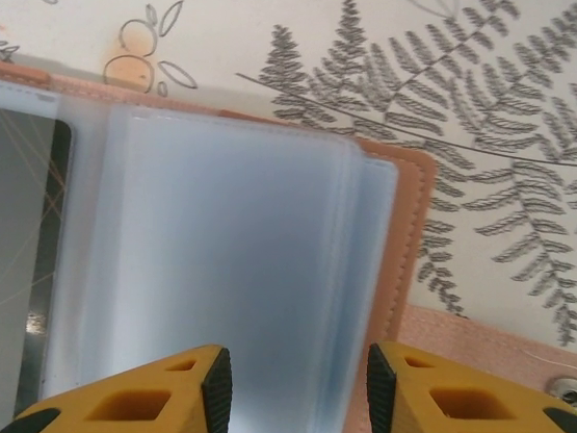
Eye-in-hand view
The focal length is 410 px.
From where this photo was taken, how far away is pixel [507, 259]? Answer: Pixel [507, 259] sits about 11.3 cm away.
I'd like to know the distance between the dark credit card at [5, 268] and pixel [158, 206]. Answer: Roughly 4.4 cm in a straight line.
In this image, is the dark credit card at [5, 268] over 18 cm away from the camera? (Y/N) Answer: N.
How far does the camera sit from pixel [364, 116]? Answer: 10.9 cm from the camera.
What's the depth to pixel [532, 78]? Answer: Close to 10.7 cm.
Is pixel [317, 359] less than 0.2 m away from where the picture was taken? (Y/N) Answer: Y.
